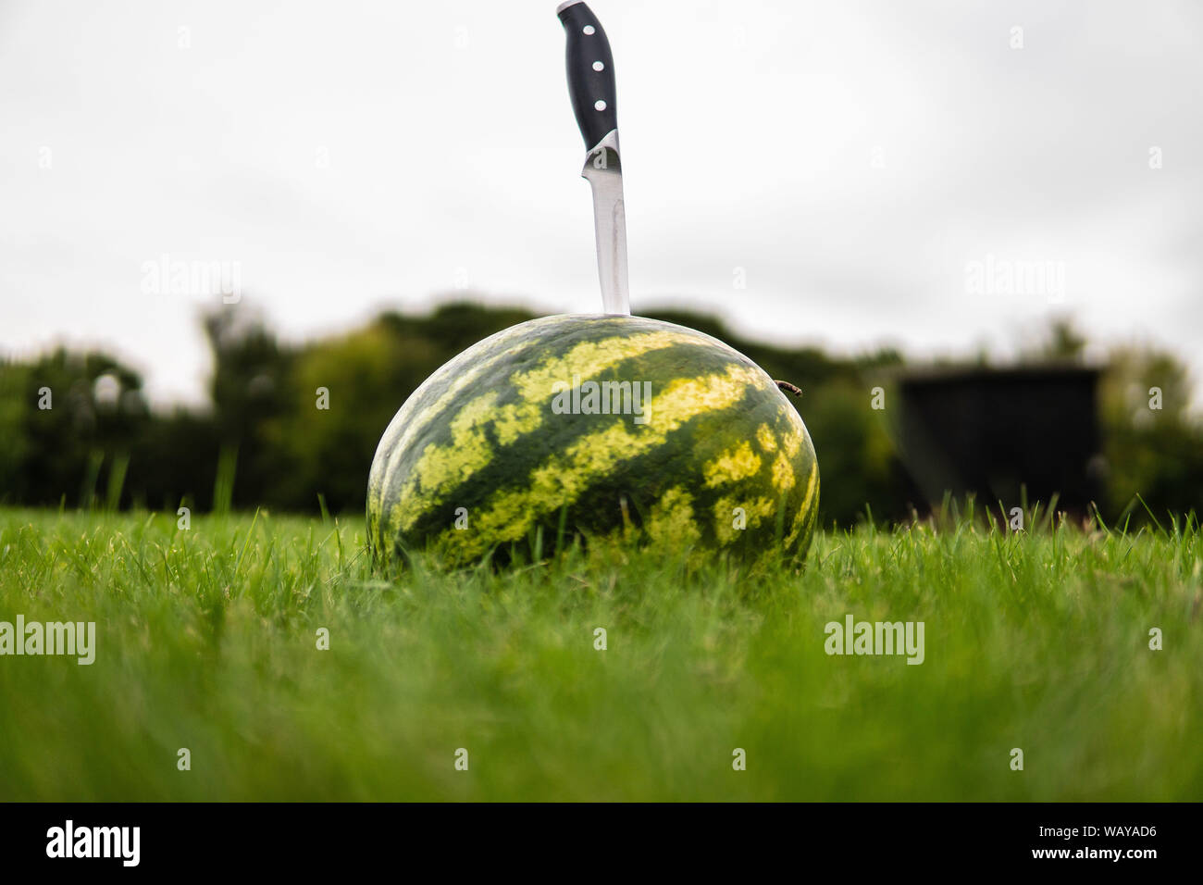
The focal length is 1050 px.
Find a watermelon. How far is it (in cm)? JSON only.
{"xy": [594, 448], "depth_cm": 63.8}
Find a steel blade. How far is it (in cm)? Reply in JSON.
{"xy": [608, 223], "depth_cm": 73.2}
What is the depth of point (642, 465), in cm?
63.7
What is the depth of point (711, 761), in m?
0.422
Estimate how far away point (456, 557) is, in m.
0.653
